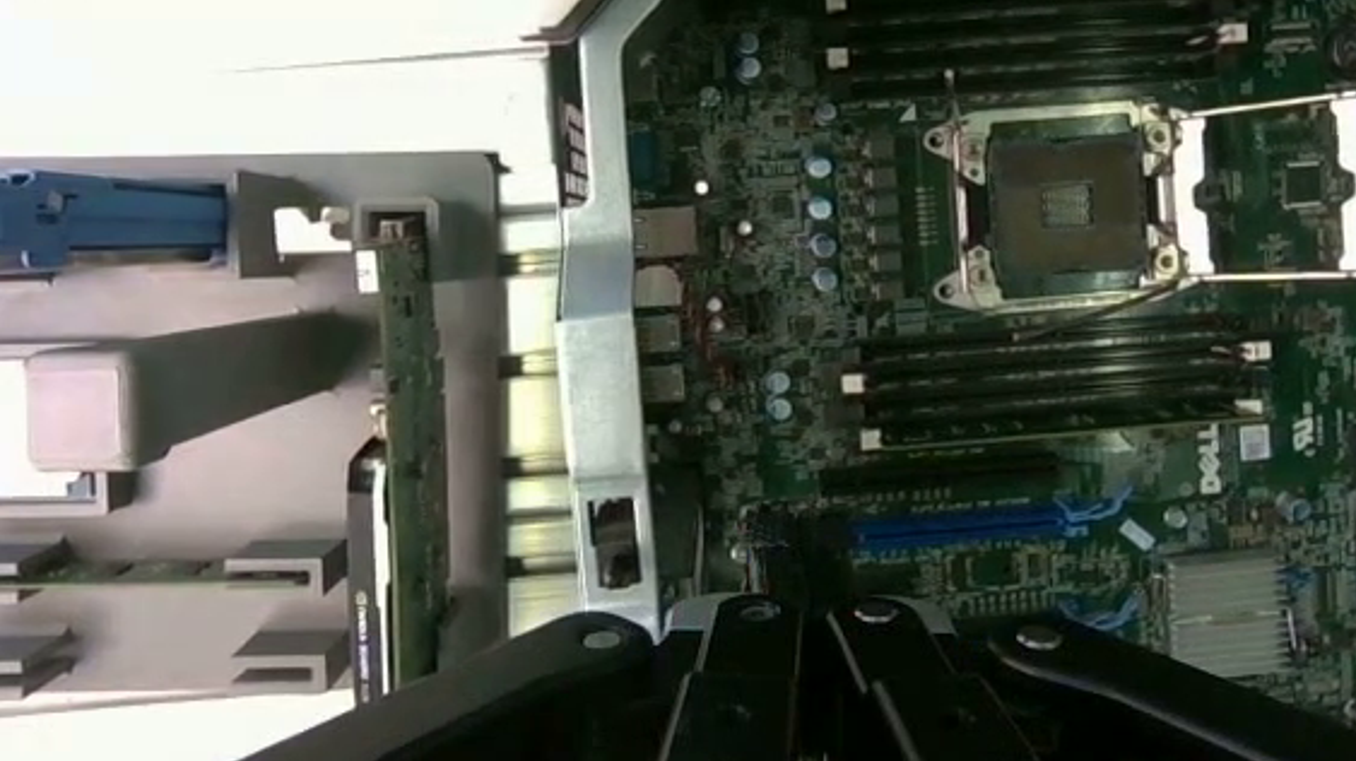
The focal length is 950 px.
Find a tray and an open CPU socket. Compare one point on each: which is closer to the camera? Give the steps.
Tray: at (217, 369), depth ≈ 27.1 cm
Open CPU socket: at (1053, 205), depth ≈ 35.0 cm
Comparison: 27.1 < 35.0
Closer to the camera: tray
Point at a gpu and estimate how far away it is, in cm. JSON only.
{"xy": [408, 446], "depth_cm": 30.4}
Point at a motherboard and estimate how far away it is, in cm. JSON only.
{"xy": [774, 225], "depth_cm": 35.0}
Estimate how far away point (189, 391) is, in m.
0.253
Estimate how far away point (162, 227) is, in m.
0.290
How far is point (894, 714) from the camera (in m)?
0.087
